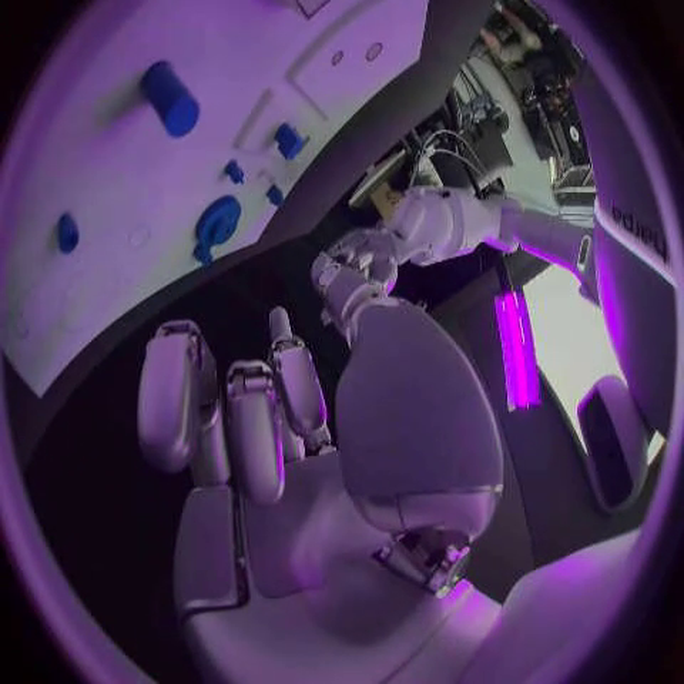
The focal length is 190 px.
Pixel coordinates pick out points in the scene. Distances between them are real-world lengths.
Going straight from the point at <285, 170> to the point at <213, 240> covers 12.9 cm.
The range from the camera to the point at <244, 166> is 15.6 cm.
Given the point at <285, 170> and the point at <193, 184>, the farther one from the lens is the point at <285, 170>.
